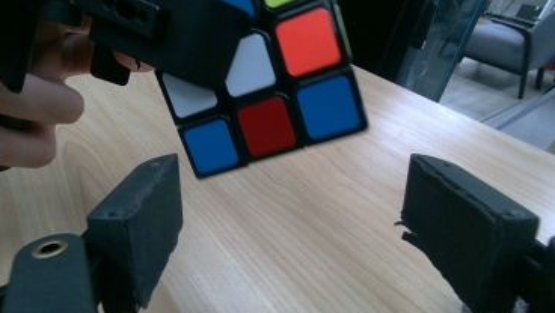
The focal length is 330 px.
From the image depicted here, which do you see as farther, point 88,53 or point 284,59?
point 88,53

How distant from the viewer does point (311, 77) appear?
0.074 m

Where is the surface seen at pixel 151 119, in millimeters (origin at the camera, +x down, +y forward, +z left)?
(-38, 331, 129)

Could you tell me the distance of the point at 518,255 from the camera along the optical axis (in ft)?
0.271

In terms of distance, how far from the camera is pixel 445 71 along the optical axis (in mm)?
1785

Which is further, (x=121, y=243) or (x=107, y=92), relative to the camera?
(x=107, y=92)

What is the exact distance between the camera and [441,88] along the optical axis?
1849 millimetres

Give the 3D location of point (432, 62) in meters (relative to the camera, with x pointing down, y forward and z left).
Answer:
(-0.498, 1.750, -0.814)

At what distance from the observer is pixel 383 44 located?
133.6 cm

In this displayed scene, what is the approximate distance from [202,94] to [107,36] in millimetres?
24

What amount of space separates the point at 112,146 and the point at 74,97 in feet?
0.480

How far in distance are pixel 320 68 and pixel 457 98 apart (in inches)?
109.83

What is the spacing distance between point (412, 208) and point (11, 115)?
0.152 m

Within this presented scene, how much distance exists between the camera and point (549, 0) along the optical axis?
11.351 ft

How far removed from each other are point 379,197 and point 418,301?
9.7 cm

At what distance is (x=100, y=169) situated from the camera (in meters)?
0.257

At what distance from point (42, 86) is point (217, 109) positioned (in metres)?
0.094

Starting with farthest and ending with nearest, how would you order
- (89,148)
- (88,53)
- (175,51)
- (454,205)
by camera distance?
1. (89,148)
2. (88,53)
3. (454,205)
4. (175,51)

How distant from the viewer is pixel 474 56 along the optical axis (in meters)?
2.813

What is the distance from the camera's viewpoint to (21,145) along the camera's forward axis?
0.129 m

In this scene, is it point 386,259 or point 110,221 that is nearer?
point 110,221

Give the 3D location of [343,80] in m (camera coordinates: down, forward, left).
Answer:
(-0.017, 0.074, -0.015)

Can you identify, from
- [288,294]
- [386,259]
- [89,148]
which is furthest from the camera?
[89,148]
